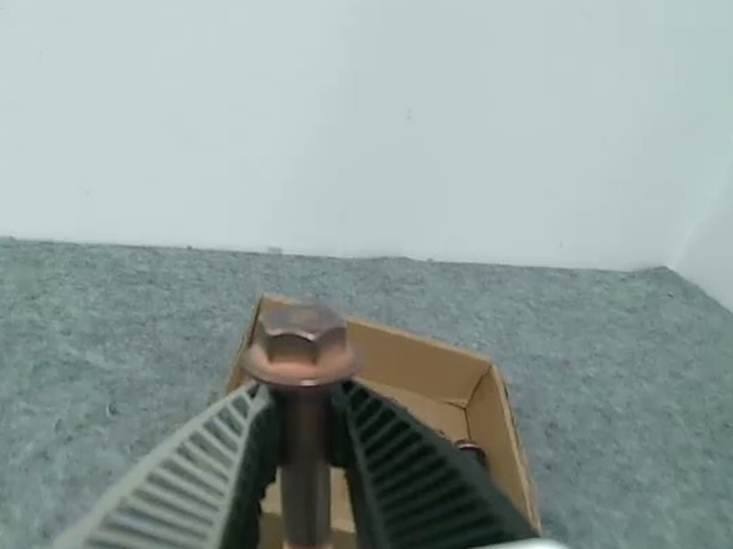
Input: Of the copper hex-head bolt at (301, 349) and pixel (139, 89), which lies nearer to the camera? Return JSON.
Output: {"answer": "copper hex-head bolt at (301, 349)"}
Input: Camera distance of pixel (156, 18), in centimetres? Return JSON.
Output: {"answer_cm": 45.3}
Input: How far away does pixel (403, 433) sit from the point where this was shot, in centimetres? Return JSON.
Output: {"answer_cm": 10.2}
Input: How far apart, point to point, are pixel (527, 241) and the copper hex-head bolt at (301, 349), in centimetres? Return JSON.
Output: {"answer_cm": 63.2}
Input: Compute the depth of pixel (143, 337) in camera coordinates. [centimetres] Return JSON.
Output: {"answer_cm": 43.0}
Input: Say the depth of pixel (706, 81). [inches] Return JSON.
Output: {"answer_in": 26.5}
